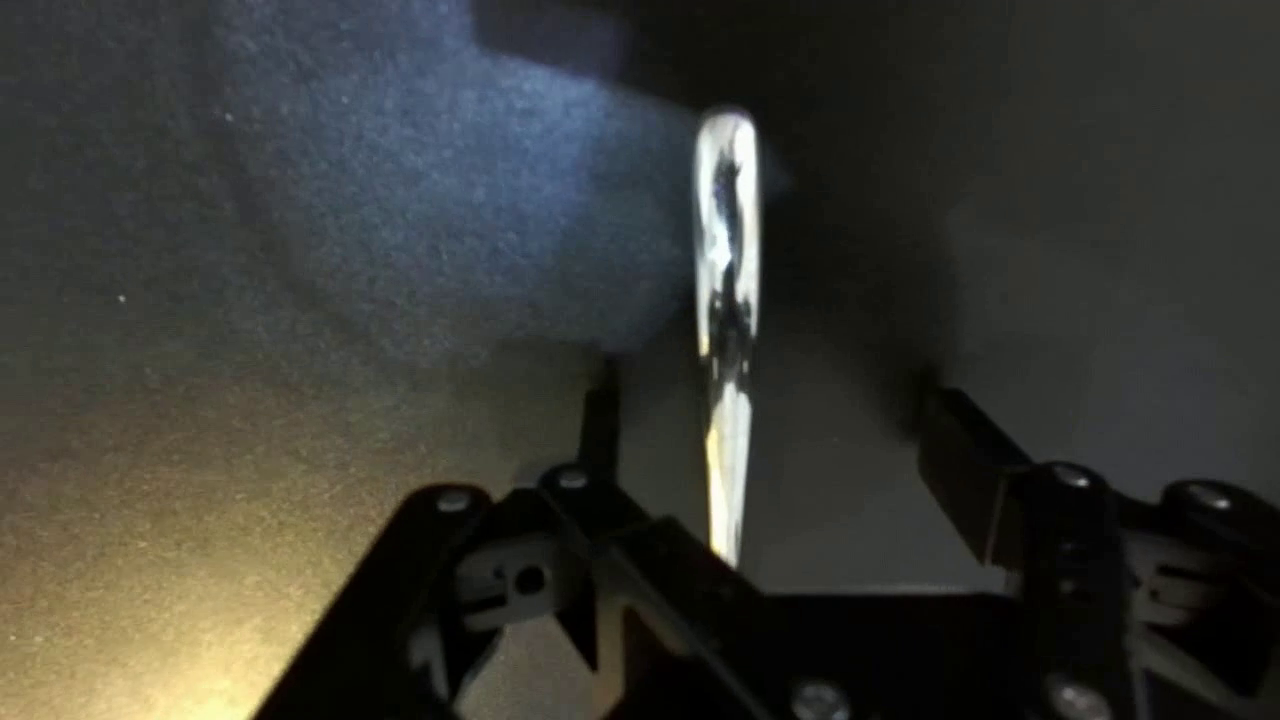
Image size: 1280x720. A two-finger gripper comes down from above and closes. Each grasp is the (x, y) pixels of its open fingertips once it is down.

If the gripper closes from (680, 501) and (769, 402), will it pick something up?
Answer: No

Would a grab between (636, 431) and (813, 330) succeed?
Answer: No

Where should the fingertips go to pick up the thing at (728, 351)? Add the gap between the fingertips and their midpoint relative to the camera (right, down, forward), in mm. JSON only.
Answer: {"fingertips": [[620, 381], [824, 383]], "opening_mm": 46, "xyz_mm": [17, 5, 164]}

